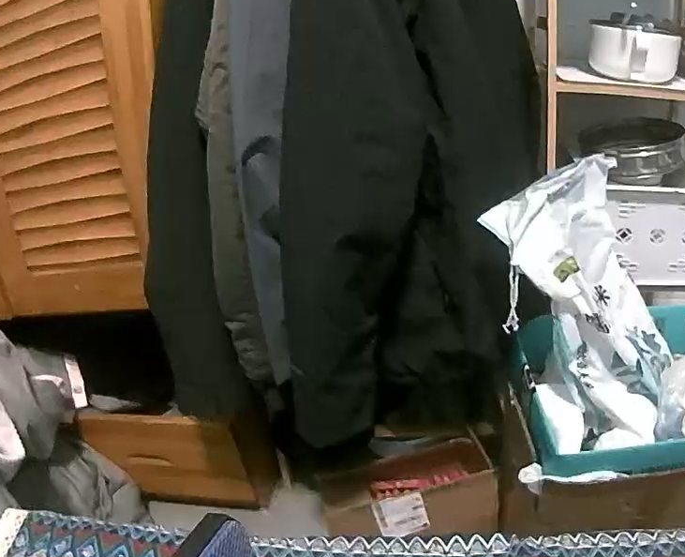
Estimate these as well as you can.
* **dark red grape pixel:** Can't see any dark red grape
* **wooden shelf position in the image:** (639,1)
